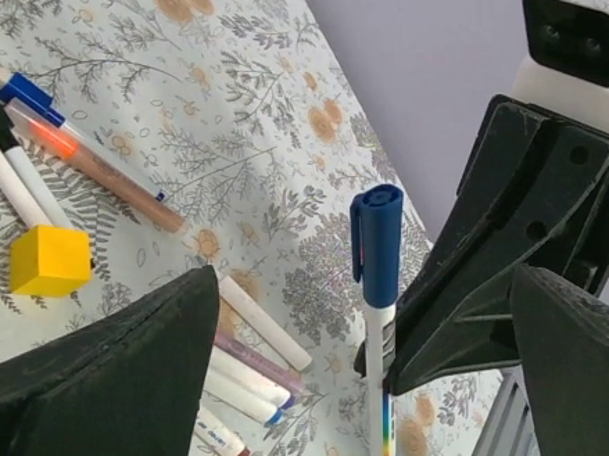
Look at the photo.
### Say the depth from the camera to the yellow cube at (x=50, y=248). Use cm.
The camera is 27.1 centimeters from the yellow cube at (x=50, y=248).

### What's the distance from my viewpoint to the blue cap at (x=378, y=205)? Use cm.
About 16.4 centimeters from the camera.

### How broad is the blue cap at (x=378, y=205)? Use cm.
It's about 1.4 centimeters across.

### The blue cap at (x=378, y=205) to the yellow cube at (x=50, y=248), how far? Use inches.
About 7.3 inches.

